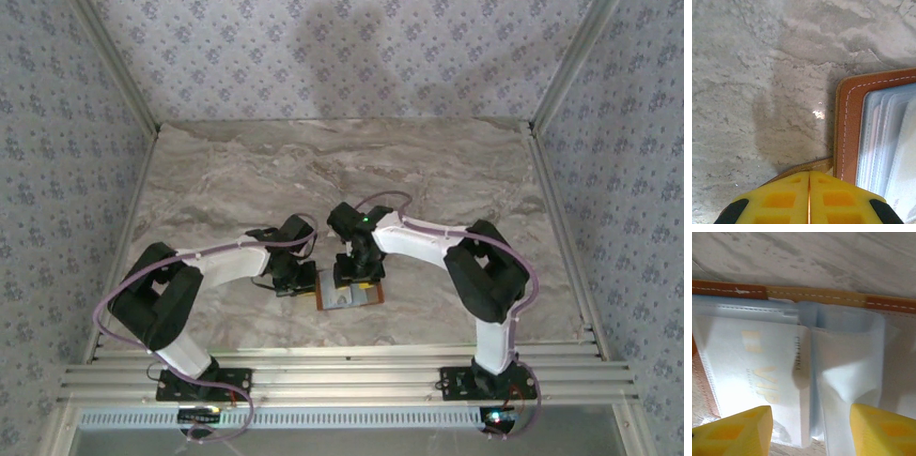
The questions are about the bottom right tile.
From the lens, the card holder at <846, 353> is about 0.079 meters away.
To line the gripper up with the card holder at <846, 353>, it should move 0.015 meters right and 0.034 meters up.
